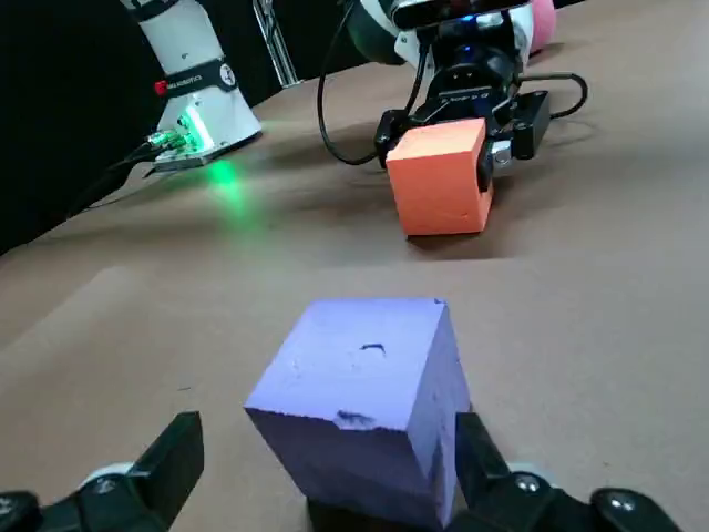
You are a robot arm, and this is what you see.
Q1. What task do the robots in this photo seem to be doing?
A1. Two robot arms seem to be picking up or placing colored blocks on a table.

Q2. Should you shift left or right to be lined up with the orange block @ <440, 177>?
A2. right

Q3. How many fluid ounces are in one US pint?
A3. 16 fluid ounces

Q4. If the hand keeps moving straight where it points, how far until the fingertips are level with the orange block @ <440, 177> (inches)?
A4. 5.9 inches

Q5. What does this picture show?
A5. A wrist camera view shows a purple block near a gripper's black fingers on a brown surface, with another robot gripper at an orange block and a white robot base glowing green in the background.

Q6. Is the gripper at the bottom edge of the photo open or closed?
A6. The gripper is open, with its two fingers spread apart.

